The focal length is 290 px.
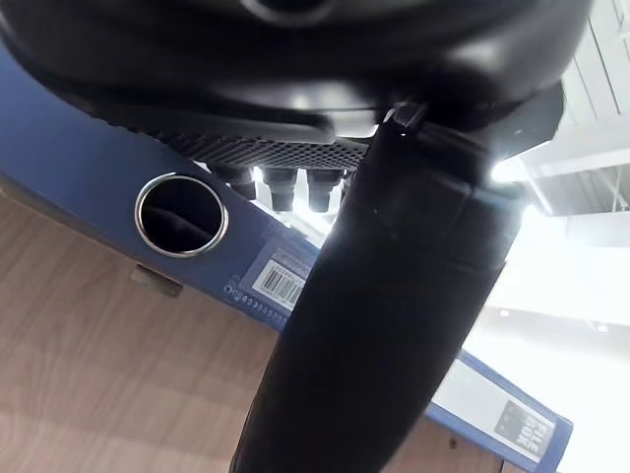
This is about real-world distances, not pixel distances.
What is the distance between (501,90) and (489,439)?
215 mm

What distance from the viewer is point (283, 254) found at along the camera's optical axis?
5.23 inches

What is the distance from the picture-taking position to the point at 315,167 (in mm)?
96

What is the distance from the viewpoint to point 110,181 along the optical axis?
0.107 metres

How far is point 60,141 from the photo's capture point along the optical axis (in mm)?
101

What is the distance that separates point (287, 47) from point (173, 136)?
4.6cm

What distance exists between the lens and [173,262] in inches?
4.69

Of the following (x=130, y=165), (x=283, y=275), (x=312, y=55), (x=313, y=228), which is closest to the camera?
(x=312, y=55)

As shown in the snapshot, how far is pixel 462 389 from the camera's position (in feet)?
0.574

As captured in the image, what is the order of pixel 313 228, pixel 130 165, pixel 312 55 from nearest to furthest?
pixel 312 55
pixel 130 165
pixel 313 228

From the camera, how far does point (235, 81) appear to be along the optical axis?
0.150 ft

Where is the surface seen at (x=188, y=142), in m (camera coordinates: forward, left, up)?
(0.079, 0.037, 0.029)

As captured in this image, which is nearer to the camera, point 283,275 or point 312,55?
point 312,55

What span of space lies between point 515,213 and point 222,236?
101 millimetres

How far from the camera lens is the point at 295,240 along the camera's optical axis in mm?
133

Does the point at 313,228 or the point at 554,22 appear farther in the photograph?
the point at 313,228

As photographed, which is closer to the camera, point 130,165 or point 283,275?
point 130,165

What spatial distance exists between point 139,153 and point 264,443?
0.106 meters

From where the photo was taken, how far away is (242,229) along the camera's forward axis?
125mm

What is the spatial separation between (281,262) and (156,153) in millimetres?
64

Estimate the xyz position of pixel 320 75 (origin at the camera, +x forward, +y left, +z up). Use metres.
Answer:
(0.045, 0.001, 0.027)

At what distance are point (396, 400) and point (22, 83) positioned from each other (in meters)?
0.150

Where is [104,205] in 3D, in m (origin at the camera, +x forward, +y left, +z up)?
(0.107, 0.080, 0.017)
